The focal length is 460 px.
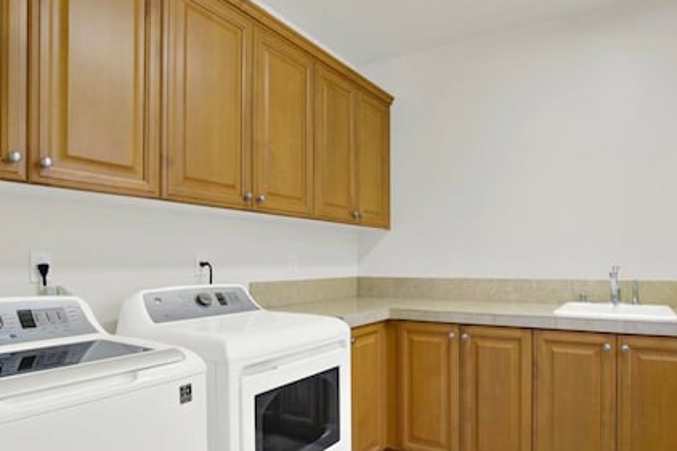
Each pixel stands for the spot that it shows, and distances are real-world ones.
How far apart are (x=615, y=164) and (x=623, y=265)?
58cm

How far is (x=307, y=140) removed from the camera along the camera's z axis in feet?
8.45

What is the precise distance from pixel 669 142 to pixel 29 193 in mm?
2944

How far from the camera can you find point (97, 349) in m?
1.45

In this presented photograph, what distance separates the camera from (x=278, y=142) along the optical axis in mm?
2391

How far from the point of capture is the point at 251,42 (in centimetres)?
226

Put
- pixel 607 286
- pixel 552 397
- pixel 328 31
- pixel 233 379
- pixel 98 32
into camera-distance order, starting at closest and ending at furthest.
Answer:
pixel 233 379, pixel 98 32, pixel 552 397, pixel 607 286, pixel 328 31

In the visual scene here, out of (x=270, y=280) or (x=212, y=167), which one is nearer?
(x=212, y=167)

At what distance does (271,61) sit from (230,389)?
1.59 m

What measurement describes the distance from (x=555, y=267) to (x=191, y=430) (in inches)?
86.8

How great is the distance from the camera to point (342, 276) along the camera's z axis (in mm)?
3293

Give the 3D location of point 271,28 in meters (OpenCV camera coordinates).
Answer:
(-0.30, -0.93, 2.35)

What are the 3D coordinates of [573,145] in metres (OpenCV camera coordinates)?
(1.41, -0.48, 2.64)

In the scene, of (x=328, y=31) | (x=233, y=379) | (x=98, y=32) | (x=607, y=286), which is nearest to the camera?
(x=233, y=379)

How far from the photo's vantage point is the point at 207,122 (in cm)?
205

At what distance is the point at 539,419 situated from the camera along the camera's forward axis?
2.07 m

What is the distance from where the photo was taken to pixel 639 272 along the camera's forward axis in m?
2.36

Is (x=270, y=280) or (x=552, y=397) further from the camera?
(x=270, y=280)

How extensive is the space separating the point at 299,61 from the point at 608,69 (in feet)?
5.75

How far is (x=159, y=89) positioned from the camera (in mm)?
1888

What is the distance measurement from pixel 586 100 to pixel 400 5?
1.22 meters

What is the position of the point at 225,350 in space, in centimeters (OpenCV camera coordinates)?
(-35, 40, 147)

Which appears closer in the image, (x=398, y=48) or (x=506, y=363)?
(x=506, y=363)
